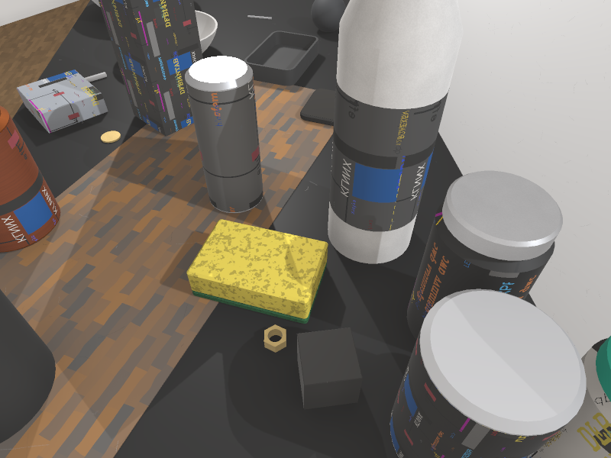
Ranking the sponge @ (260,270) and the coin @ (110,137) by distance from the camera, which comes out farther? the coin
Which is more close to camera, the jar @ (486,240) or the nut @ (273,332)? the jar
Which of these is closer to the viewer: the spot at (494,143) or the spot at (142,102)? the spot at (142,102)
